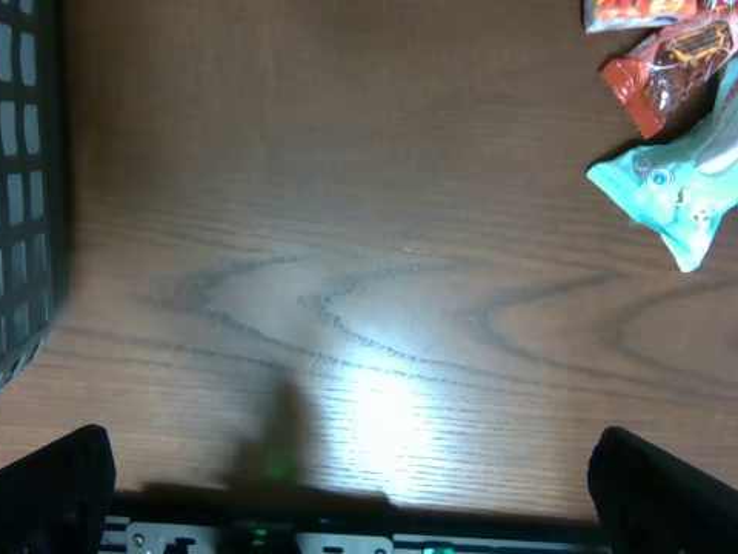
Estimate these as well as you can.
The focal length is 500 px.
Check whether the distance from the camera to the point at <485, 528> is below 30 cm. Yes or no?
No
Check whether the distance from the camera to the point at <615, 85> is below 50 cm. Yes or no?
Yes
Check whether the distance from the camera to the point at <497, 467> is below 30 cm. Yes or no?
No
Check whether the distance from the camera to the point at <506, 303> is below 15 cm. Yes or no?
No
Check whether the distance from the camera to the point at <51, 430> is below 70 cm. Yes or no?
Yes
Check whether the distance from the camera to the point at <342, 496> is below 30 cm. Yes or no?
No
